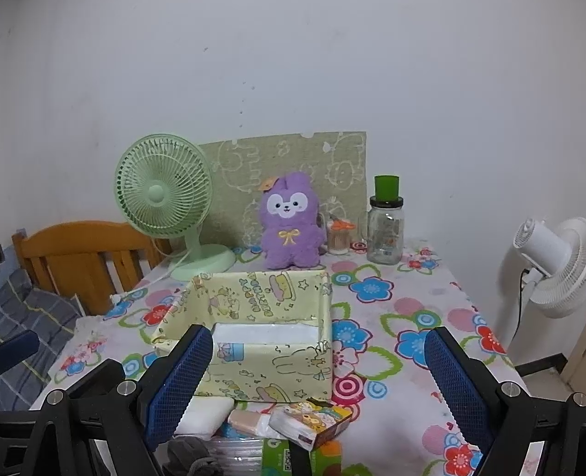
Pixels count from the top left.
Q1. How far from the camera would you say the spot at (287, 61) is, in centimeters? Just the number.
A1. 58.9

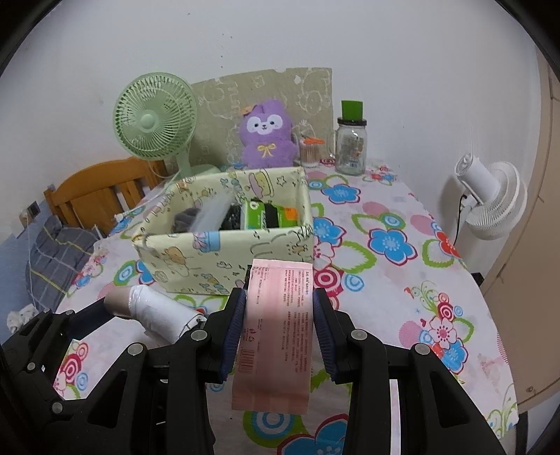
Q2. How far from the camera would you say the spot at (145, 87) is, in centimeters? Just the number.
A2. 30.7

